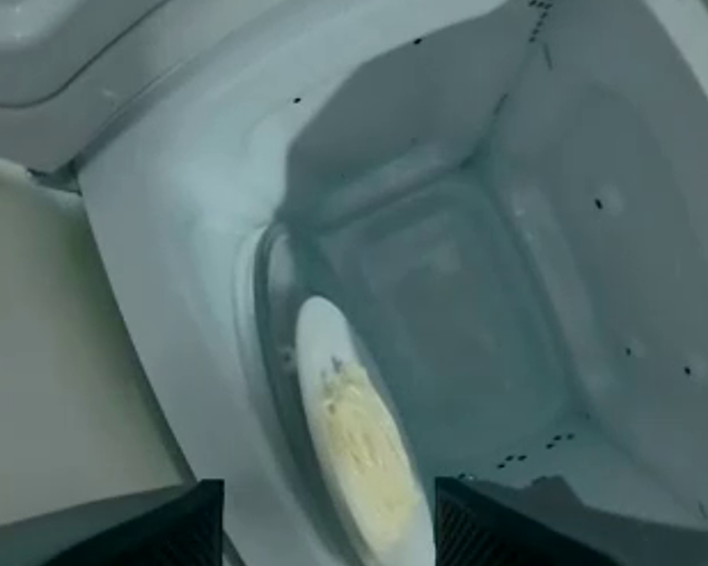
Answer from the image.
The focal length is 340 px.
Of the spot at (x=601, y=305) and the spot at (x=383, y=360), the one with the larger depth is the spot at (x=383, y=360).
The camera sees the spot at (x=205, y=464) at a depth of 10 cm.
The camera sees the spot at (x=209, y=253) at a depth of 12 cm.
The spot at (x=260, y=386) lies at roughly 12 cm from the camera.
Seen from the camera, the spot at (x=262, y=342) lies at a depth of 13 cm.
Judging by eye, the spot at (x=608, y=370) is 24 cm from the camera.
The segment joining the spot at (x=209, y=253) and the spot at (x=383, y=360) has a length of 25 cm.
